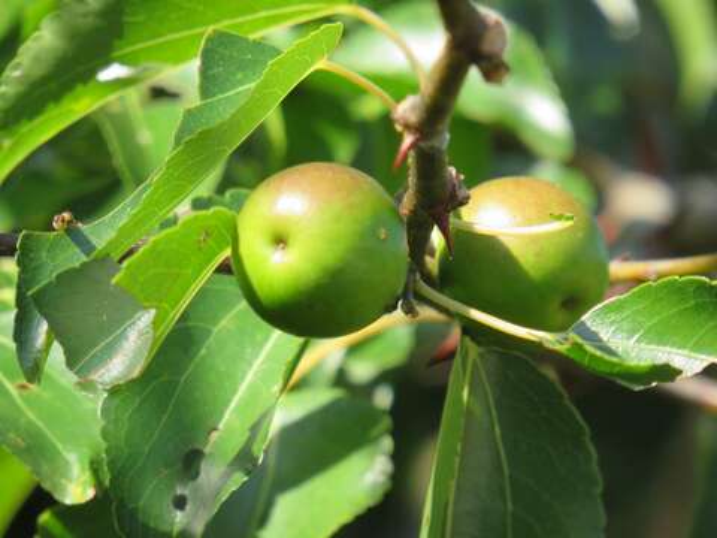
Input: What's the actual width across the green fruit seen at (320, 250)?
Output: about 20 mm
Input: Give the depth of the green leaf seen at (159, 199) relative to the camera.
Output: about 244 mm
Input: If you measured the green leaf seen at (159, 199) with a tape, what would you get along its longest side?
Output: about 52 mm
